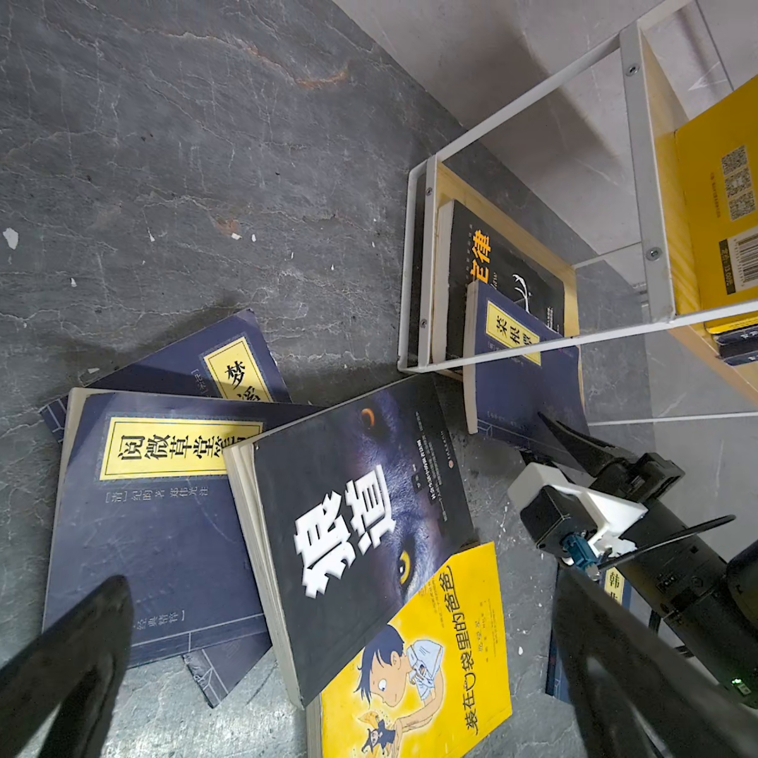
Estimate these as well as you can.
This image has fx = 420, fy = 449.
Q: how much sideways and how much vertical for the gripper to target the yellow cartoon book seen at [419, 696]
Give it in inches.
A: 2.3 inches right / 10.6 inches down
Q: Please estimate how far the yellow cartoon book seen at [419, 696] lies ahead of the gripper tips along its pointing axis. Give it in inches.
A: 4.7 inches
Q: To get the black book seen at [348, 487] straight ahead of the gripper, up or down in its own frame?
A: down
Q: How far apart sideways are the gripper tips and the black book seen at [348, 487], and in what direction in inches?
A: 0.2 inches right
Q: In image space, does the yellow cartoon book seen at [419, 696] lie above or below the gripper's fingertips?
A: below
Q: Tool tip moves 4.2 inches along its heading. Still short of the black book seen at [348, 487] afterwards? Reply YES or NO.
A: YES
